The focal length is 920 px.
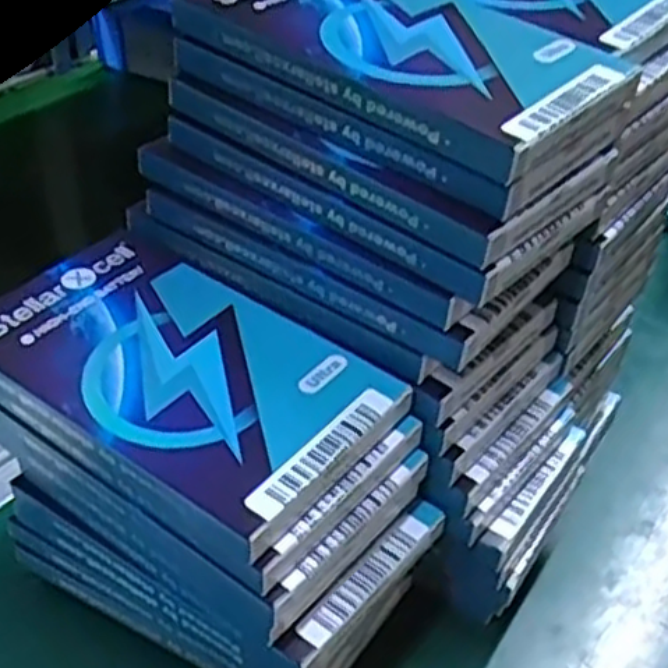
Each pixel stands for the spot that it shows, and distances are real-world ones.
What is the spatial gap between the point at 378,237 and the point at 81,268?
11.3cm

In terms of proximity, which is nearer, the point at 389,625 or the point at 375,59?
the point at 375,59

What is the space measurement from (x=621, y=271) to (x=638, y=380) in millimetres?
148

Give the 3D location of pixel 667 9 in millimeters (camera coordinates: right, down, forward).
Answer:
(119, -116, 328)

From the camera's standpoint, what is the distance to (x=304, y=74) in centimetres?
28.3

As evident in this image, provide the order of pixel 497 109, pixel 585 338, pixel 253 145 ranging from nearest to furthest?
pixel 497 109
pixel 253 145
pixel 585 338

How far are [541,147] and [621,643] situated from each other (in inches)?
8.40

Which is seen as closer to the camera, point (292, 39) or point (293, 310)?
point (292, 39)

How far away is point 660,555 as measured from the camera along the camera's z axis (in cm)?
40.1

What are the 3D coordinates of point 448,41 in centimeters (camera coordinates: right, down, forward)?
(3.6, -9.1, 29.0)

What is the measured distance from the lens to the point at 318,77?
28.1 cm

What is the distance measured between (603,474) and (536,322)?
0.428ft

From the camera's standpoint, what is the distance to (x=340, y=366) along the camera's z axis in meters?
0.298

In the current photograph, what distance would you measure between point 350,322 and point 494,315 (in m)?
0.047

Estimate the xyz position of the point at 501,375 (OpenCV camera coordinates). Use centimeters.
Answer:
(5.9, 1.5, 32.5)

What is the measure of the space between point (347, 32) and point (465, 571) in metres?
0.193

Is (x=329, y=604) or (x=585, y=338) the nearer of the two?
(x=329, y=604)

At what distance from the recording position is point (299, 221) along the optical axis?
303mm

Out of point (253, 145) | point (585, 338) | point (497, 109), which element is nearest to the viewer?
point (497, 109)

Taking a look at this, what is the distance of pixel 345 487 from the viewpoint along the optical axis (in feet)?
0.911

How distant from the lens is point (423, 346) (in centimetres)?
28.9

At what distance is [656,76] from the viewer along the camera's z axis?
324 millimetres

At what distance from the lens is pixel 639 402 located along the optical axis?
47.7cm
